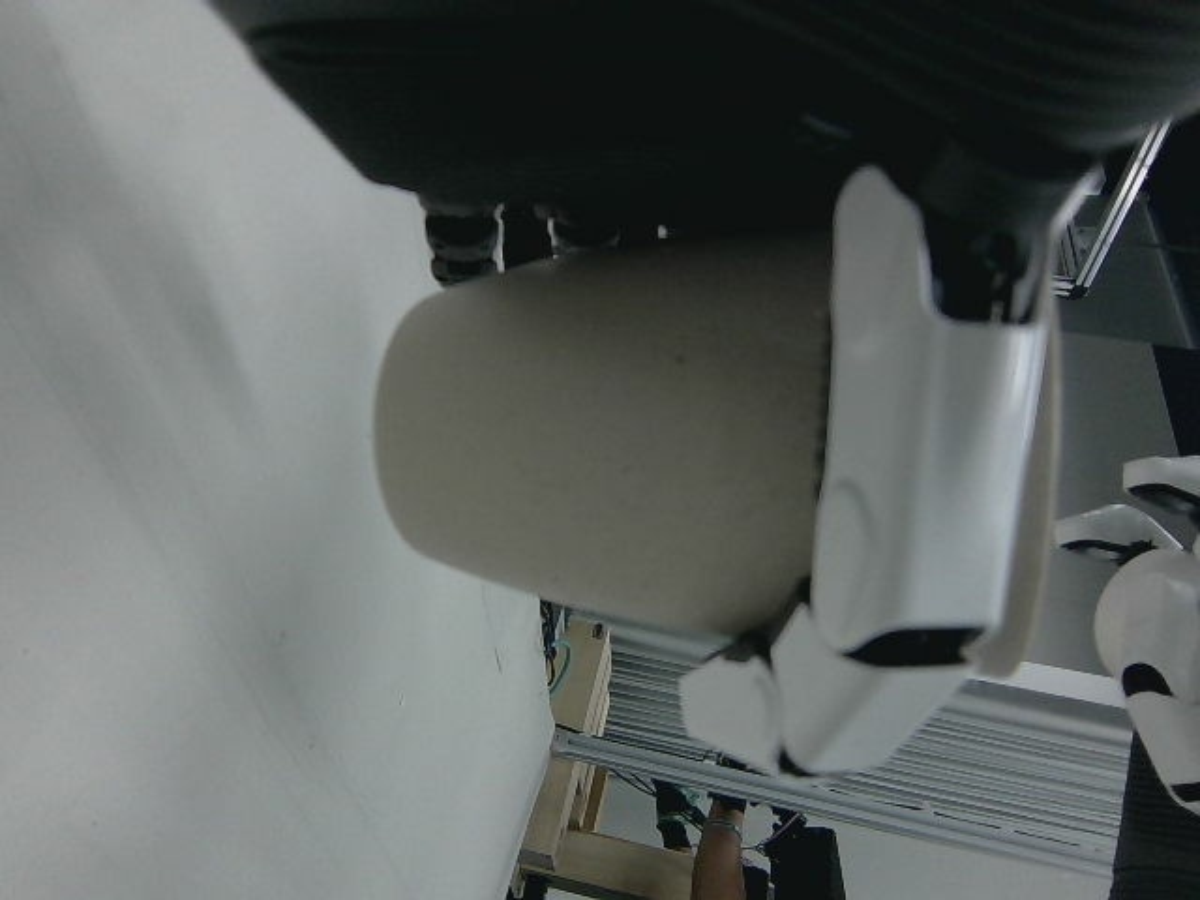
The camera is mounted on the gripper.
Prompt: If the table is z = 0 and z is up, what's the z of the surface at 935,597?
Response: around 21.3 cm

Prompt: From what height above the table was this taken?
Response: around 19.4 cm

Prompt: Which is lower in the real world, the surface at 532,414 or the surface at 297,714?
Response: the surface at 297,714

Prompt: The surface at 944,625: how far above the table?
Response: around 21.5 cm

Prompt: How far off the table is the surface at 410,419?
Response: around 14.2 cm

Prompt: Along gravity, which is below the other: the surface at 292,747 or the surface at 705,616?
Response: the surface at 292,747

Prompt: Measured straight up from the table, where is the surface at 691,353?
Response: around 18.5 cm

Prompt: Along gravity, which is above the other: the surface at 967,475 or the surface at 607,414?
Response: the surface at 967,475

